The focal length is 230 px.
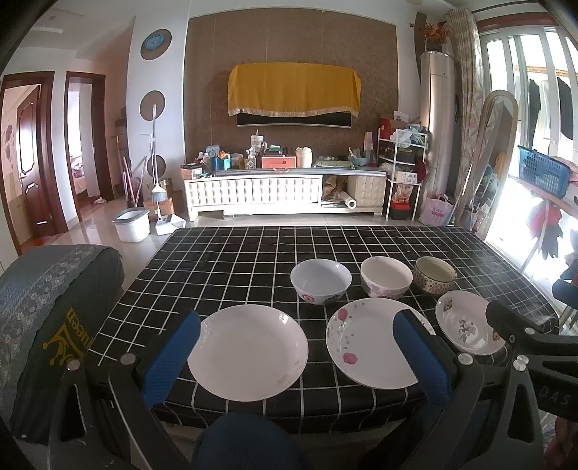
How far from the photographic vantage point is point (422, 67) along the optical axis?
146.2cm

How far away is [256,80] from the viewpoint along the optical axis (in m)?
1.64

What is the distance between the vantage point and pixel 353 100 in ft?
5.69

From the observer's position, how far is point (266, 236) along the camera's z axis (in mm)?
677

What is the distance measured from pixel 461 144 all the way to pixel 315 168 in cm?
148.4

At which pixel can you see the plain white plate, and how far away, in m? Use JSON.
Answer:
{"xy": [248, 352], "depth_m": 0.309}

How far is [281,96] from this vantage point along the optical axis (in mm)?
1716

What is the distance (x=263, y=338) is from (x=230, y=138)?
197.9 centimetres

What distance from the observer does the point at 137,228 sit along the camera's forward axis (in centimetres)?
148.0

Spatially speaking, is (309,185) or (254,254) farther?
(309,185)

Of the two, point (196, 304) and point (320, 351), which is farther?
point (196, 304)

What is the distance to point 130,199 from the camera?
6.202ft

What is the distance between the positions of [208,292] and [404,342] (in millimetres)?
429

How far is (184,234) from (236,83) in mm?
1624

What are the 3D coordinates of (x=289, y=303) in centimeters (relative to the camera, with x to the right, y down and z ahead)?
(0.1, 13.2, 42.3)

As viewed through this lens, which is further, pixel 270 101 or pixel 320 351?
pixel 270 101

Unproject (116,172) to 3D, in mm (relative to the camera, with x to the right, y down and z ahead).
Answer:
(-2649, -978, 2657)

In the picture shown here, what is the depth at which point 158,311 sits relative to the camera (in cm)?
38.3
